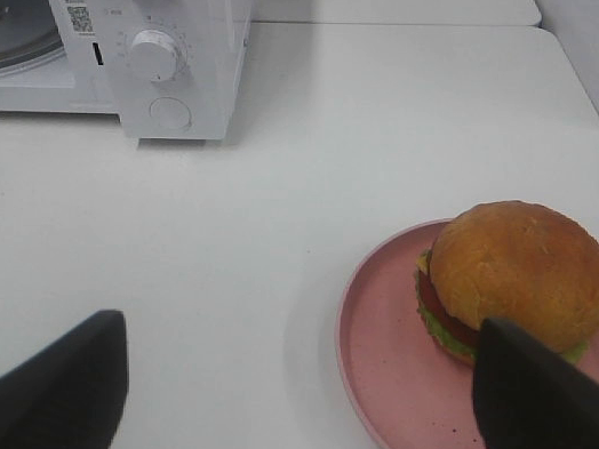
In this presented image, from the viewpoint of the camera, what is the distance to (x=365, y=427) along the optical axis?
1.078ft

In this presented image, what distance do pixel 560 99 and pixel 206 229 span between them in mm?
381

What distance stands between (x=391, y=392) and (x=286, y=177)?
21.8cm

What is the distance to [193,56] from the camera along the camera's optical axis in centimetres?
45.8

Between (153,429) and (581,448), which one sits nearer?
(581,448)

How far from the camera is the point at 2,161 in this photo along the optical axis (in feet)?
1.716

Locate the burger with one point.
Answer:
(519, 274)

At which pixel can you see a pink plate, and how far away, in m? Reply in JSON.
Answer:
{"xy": [398, 393], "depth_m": 0.357}

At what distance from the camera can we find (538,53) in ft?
2.077

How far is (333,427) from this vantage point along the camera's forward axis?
35.2 cm

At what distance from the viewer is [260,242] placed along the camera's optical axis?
0.454 meters

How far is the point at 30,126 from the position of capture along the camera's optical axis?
1.814ft

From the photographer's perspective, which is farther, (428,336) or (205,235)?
(205,235)

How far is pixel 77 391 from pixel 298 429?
0.282m

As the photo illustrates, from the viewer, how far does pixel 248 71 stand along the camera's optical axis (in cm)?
61.8

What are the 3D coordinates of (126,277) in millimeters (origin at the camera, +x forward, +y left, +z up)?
(432, 129, -39)

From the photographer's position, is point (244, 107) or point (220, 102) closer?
point (220, 102)

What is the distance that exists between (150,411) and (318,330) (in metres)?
0.119

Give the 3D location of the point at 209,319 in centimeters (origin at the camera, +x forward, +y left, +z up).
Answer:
(40.6, 6.3, -6.7)
